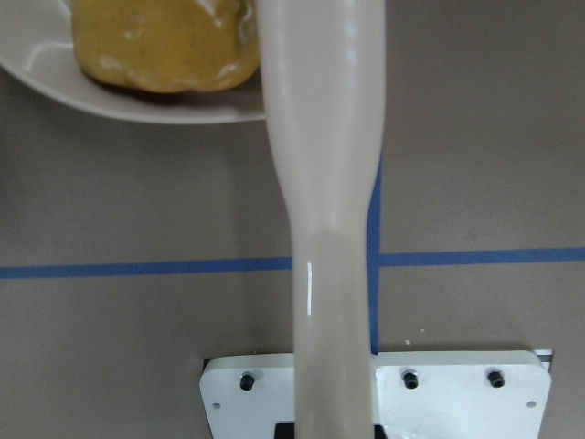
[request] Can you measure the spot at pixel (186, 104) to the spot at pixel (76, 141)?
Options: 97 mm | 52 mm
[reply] 97 mm
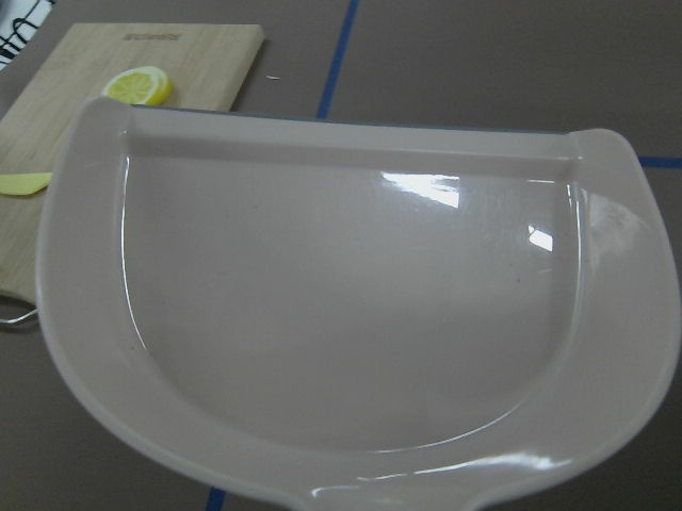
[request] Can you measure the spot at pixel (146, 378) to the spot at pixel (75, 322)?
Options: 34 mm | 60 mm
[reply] 34 mm
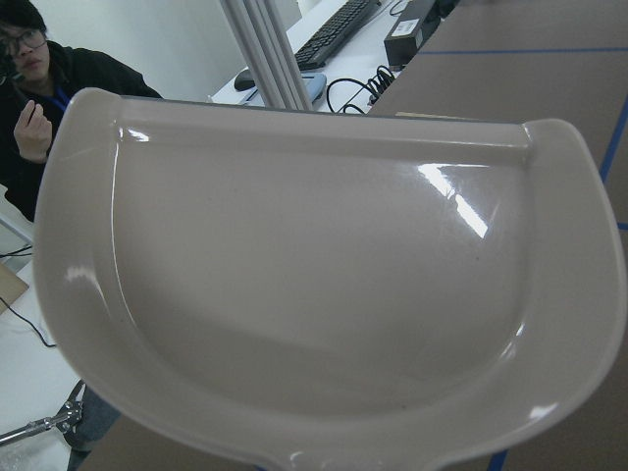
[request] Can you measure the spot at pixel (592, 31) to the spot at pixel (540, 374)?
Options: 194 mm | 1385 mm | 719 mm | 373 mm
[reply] 719 mm
